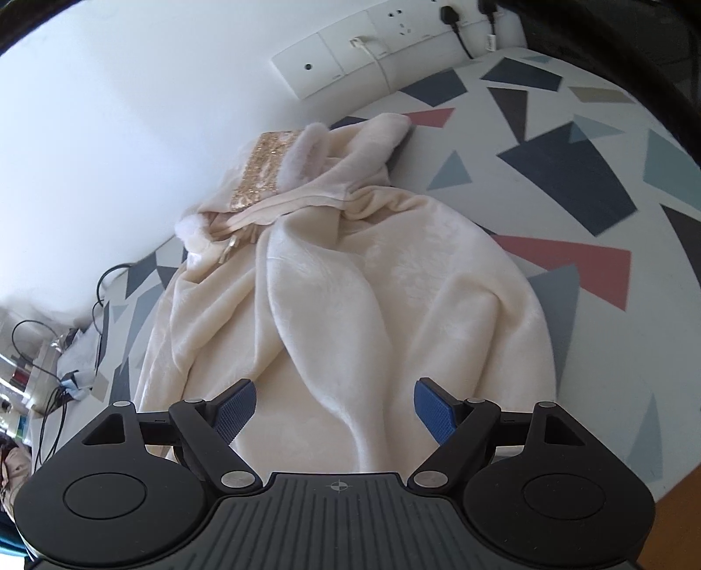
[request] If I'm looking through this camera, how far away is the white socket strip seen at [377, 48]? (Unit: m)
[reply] 0.403 meters.
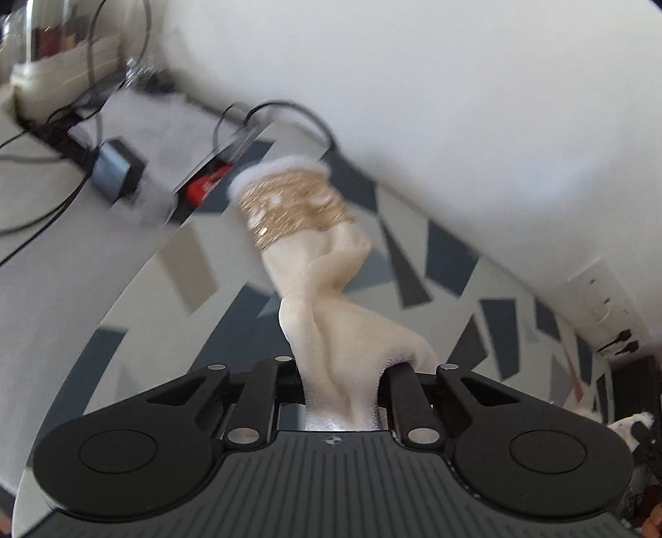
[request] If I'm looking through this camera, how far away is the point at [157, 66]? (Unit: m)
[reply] 0.325 meters.
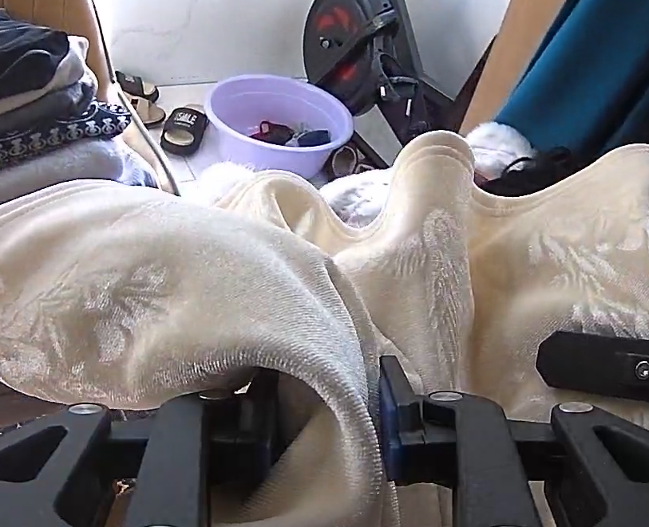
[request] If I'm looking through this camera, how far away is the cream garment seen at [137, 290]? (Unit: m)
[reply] 0.121 meters.
